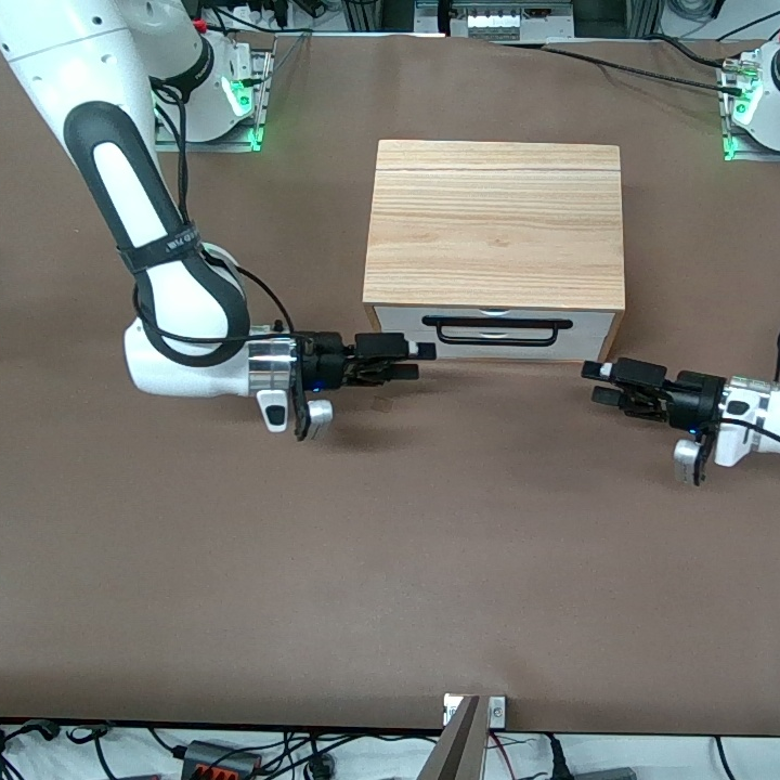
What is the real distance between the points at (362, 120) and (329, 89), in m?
0.10
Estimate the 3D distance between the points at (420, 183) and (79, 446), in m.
0.66
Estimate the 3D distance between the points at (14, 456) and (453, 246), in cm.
75.5
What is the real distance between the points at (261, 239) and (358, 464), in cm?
43.3
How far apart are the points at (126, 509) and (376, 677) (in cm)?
45.2
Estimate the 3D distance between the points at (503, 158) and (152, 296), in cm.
52.9
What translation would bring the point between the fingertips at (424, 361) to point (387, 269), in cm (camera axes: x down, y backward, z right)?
-12.3, -0.5, -5.0
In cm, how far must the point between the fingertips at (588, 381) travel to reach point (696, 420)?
14.9
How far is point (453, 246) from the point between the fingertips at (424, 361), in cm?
16.2
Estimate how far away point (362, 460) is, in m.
1.08
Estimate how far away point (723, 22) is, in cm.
223.3
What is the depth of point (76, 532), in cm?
104.8
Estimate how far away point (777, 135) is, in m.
1.23
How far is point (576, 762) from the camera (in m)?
0.95
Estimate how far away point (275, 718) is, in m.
0.96
